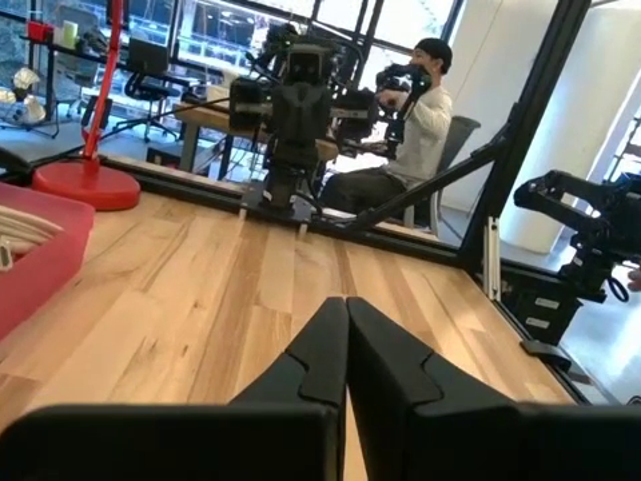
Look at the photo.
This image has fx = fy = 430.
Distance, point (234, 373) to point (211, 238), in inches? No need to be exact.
The distance is about 12 in.

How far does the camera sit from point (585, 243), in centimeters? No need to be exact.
The depth is 83 cm.

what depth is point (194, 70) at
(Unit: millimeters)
I'd say 4485 mm.

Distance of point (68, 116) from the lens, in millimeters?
It's 4498 mm away.

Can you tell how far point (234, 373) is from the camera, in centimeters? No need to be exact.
That's 37 cm.

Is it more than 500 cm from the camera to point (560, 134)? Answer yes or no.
no

